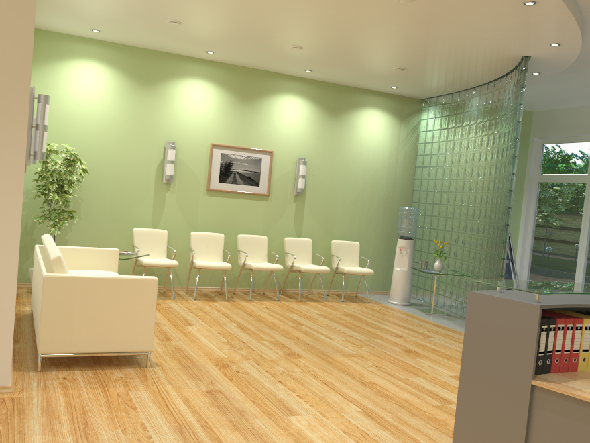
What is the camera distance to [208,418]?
386cm

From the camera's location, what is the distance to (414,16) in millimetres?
5859

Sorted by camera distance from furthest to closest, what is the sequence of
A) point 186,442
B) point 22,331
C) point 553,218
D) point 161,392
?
point 553,218 > point 22,331 > point 161,392 > point 186,442

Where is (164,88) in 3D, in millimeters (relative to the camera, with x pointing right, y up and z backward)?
(-1830, 1857, -8312)

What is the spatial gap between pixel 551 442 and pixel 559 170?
8929 millimetres

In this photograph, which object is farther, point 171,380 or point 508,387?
point 171,380

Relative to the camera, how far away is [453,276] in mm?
8990

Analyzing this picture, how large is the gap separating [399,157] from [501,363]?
731 centimetres

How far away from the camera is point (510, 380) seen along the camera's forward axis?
2.99 meters

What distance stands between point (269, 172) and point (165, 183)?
1.61m

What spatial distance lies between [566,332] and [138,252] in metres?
5.82

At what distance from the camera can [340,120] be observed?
9.55m

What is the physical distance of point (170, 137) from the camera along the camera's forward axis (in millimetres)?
8398

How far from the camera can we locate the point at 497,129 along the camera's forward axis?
804cm

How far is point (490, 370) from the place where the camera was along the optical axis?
3.08m

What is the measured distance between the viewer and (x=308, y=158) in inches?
368

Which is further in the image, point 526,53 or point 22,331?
point 526,53

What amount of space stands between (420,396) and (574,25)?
3764 mm

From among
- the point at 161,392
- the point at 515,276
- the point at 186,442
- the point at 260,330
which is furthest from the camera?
the point at 515,276

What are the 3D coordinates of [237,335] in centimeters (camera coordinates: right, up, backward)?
(-60, -119, -622)

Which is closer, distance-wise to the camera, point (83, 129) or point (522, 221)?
point (83, 129)

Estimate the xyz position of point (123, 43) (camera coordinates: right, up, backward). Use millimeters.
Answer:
(-2309, 2398, -7974)

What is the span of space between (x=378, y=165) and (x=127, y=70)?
426 cm
